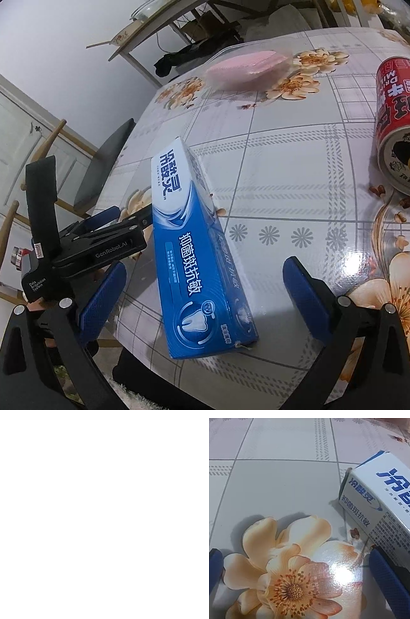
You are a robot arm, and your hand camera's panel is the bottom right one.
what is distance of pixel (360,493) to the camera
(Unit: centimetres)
11.6 cm.
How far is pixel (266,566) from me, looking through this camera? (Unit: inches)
4.5 in.
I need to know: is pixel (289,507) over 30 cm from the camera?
No.
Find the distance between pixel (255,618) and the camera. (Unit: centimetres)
9.7 cm.
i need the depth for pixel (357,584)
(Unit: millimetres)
112 mm.
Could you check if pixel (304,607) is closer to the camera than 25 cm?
Yes.
